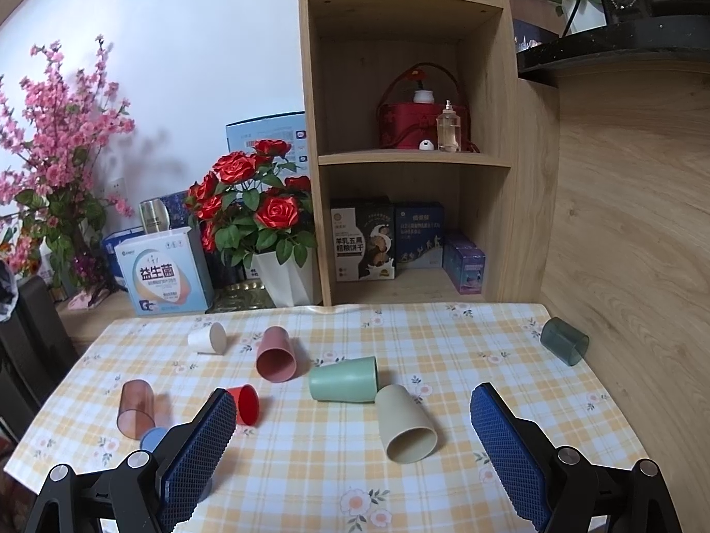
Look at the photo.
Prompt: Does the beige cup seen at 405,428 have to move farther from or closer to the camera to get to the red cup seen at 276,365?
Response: farther

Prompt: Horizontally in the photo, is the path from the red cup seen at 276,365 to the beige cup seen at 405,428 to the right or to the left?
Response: right

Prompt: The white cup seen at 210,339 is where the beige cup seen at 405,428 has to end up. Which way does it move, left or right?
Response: left

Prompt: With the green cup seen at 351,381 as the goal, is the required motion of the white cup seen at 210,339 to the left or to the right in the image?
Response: right

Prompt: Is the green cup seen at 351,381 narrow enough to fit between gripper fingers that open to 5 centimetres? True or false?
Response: False

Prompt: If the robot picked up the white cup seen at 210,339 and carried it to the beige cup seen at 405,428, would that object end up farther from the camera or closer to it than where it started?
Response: closer

